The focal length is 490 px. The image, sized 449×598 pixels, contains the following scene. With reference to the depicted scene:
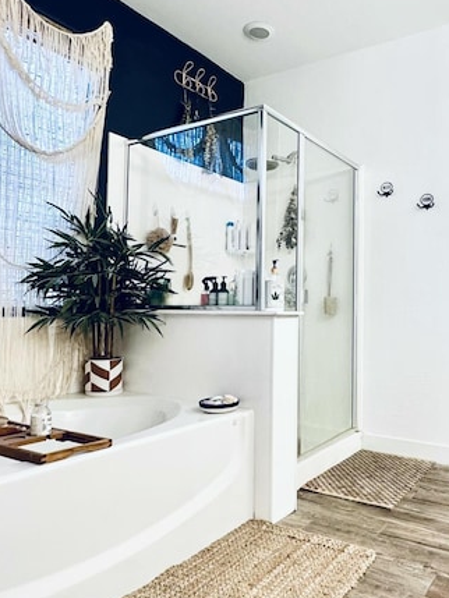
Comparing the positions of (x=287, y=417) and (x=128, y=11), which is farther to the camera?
(x=128, y=11)

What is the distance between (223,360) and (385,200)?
166 cm

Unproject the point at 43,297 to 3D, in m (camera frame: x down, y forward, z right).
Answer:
(-0.01, 2.65, -0.87)

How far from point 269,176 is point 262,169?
0.23 feet

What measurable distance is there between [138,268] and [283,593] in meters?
1.90

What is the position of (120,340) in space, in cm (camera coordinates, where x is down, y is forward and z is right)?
(24, 301, -57)

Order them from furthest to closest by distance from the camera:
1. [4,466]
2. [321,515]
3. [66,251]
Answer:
1. [66,251]
2. [321,515]
3. [4,466]

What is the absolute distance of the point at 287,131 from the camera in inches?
110

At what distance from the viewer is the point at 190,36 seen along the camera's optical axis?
3.38 metres

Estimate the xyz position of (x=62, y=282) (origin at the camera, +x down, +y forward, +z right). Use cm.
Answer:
(-8, 266, -79)

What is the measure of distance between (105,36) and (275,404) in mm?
2198

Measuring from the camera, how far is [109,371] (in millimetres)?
2758

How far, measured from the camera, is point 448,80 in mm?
2922

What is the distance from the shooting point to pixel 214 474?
212cm

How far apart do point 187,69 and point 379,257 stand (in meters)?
1.87

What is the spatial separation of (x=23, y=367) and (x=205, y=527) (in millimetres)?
1185

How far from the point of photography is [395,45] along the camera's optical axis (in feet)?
10.4

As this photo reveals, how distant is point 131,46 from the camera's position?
3.12 m

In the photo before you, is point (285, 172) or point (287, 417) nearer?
point (287, 417)

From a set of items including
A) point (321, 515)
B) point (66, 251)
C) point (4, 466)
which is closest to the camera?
point (4, 466)

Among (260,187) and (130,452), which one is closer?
(130,452)

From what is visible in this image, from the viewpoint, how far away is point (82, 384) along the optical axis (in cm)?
283

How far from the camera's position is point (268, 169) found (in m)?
2.63
